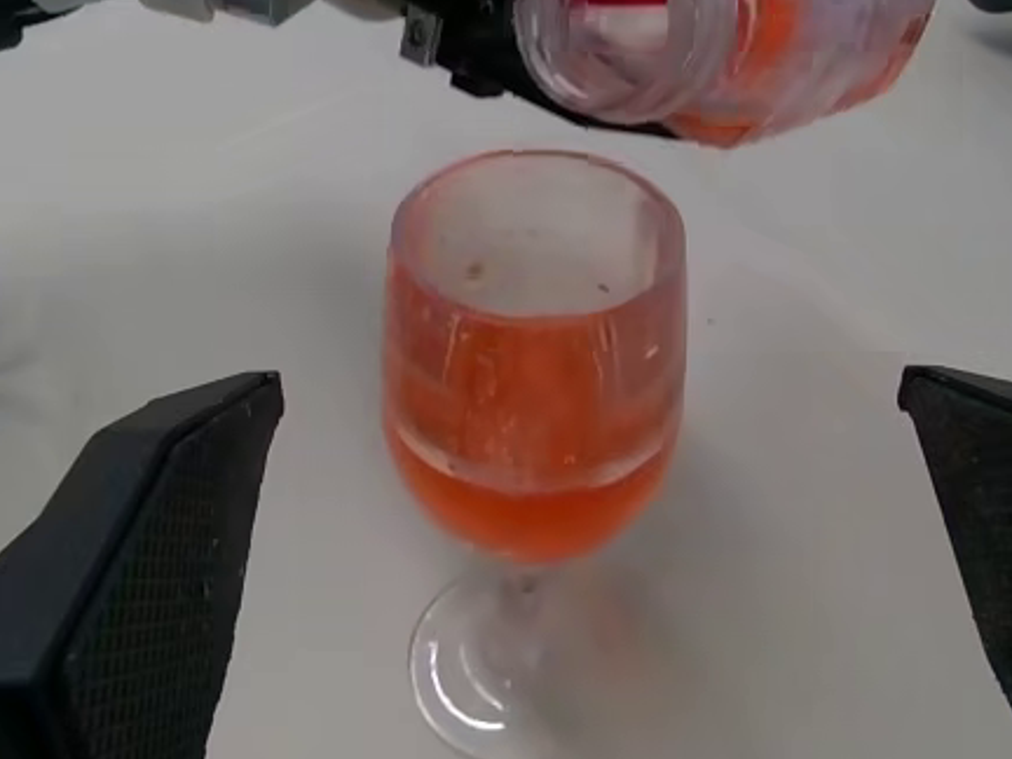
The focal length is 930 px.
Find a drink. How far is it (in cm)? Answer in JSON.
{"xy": [528, 434], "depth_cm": 18.2}
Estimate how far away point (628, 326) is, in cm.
17.9
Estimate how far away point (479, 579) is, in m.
0.306
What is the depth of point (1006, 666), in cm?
8.2
